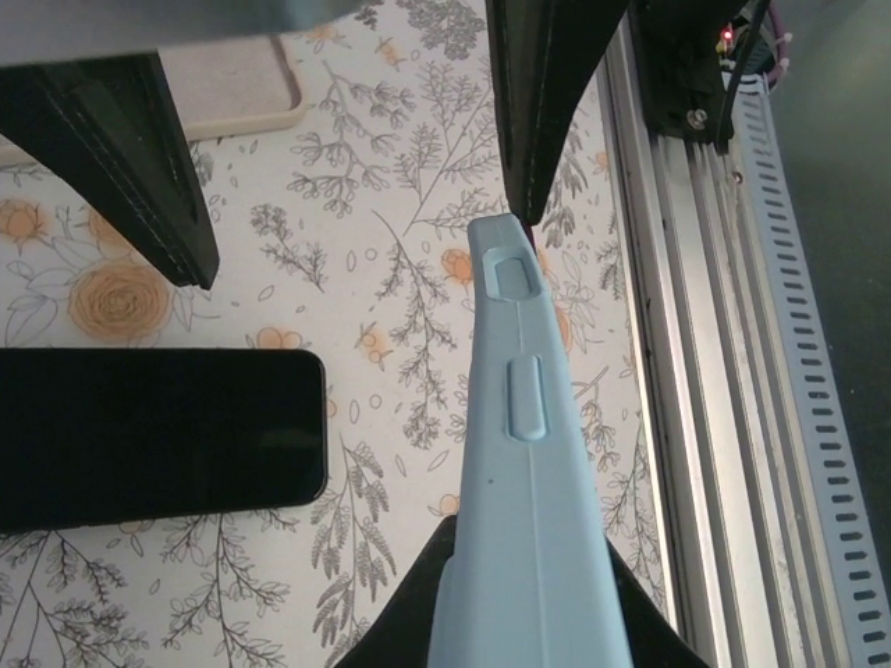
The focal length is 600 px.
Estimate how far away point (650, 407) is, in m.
0.347
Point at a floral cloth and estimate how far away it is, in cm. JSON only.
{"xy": [345, 195], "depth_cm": 32.3}
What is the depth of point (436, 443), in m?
0.297
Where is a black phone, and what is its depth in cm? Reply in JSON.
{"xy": [75, 437], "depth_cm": 23.8}
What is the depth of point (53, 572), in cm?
22.8
